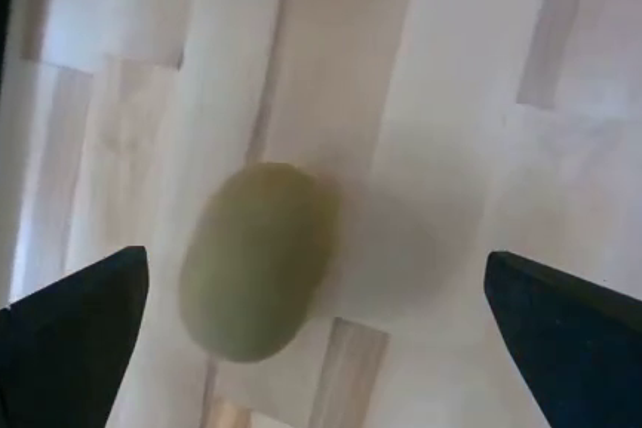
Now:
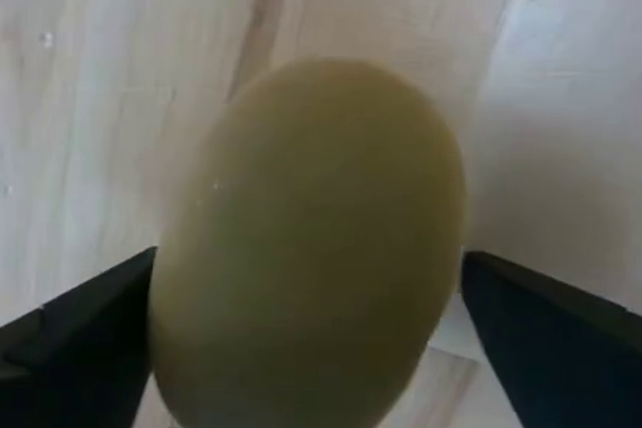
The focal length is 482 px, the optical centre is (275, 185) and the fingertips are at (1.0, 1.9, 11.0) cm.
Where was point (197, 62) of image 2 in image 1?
[222, 161]
